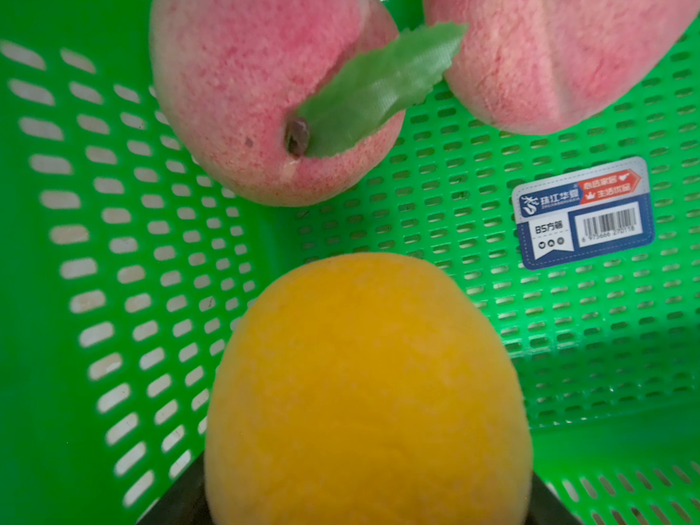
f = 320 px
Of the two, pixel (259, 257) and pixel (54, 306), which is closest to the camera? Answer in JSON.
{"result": "pixel (54, 306)"}

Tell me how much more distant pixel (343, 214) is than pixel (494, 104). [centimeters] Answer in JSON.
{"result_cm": 4.3}

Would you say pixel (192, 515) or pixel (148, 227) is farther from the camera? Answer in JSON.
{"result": "pixel (148, 227)"}

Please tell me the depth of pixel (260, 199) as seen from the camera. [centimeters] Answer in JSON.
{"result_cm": 9.8}

